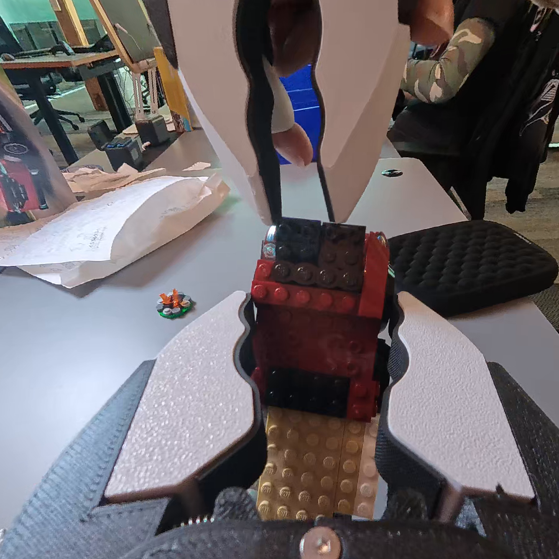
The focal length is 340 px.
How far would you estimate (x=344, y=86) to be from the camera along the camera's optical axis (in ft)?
0.333

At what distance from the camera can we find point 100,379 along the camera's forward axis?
28.1cm

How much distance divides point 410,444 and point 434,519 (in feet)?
0.050

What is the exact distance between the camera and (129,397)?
3.23 inches

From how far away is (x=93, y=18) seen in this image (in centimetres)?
515.3

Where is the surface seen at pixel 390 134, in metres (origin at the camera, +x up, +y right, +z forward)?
(0.447, 0.366, 1.097)

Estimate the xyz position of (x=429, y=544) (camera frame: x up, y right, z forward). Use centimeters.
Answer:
(-4.0, 2.2, 4.3)

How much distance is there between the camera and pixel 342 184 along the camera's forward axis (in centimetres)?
11.1

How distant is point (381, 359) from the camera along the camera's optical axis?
0.409ft

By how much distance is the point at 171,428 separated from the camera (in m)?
0.073

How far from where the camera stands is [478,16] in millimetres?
837

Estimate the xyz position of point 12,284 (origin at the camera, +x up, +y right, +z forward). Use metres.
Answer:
(-0.014, -0.287, 0.417)

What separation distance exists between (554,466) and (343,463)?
8.3 centimetres

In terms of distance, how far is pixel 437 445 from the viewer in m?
0.062
